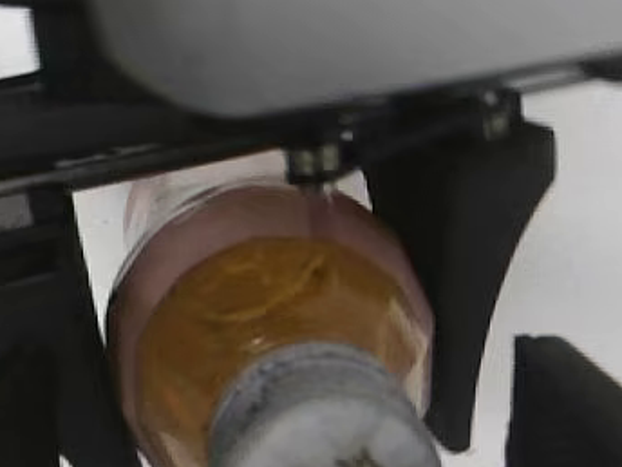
- How far does the camera sit from the spot at pixel x=295, y=156?
- Estimated at 137 mm.
- How far does the camera sit from the spot at pixel x=369, y=462?
- Estimated at 109 mm.
- How far does the camera sit from the spot at pixel x=489, y=426?
- Estimated at 361 mm.
- How far does the camera sit from the spot at pixel x=11, y=343?
- Estimated at 135 mm.
- How far does the camera sit from the spot at pixel x=478, y=400?
- Estimated at 357 mm.
